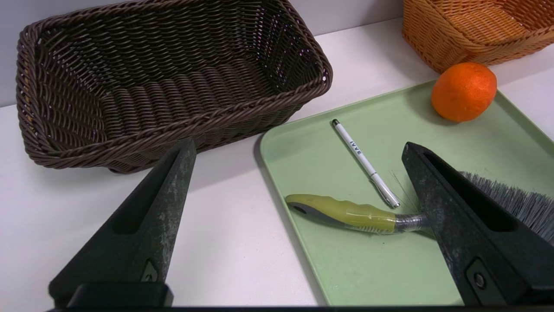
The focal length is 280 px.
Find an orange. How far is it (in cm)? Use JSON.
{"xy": [464, 90], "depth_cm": 34.9}
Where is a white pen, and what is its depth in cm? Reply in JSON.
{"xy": [365, 162], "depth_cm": 34.9}
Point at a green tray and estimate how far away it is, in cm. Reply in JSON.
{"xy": [346, 268], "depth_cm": 29.1}
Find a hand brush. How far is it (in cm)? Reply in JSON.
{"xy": [346, 213], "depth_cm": 29.3}
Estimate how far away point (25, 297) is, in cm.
26.4
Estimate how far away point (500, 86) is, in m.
0.447
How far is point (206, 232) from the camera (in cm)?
30.4
